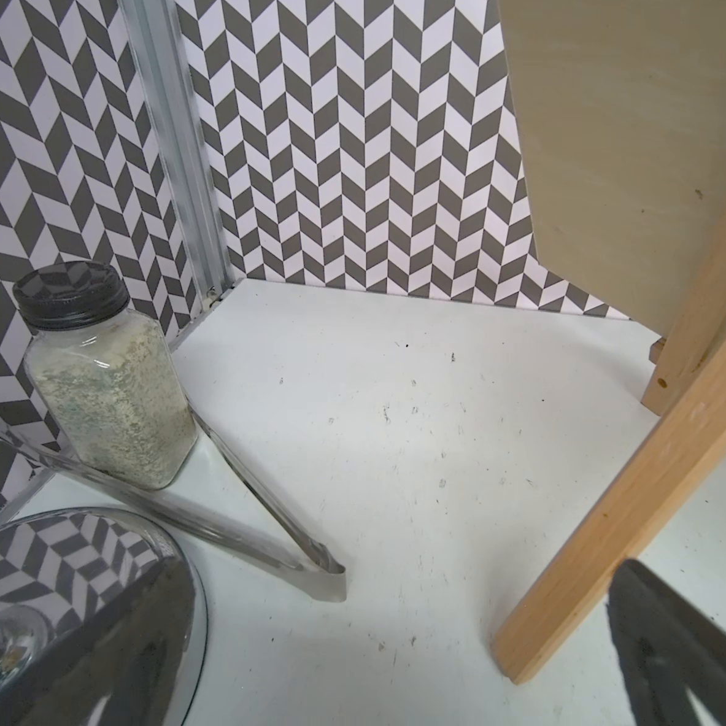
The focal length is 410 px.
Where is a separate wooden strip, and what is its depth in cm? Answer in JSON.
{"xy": [650, 482], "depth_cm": 13.9}
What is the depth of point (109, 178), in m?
0.385
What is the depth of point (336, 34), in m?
0.390
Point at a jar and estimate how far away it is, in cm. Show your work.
Location: (98, 364)
Endpoints: (44, 400), (168, 351)
Span in the image = sqrt((168 - 44)^2 + (400 - 351)^2) = 133 px
Actual span: about 7.5 cm
Depth = focal length * actual span / span in the image = 410 * 7.5 / 133 = 23.1 cm
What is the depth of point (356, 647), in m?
0.197
